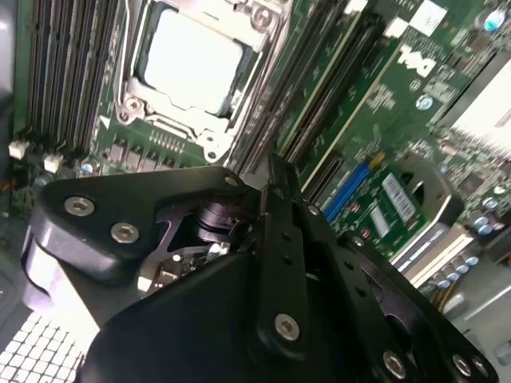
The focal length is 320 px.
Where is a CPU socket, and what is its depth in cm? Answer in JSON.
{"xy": [200, 56], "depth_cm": 15.9}
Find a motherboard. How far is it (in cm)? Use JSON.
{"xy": [378, 95], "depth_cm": 17.2}
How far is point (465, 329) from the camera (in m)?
0.22
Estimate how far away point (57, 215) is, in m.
0.07
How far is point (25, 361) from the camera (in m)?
0.17
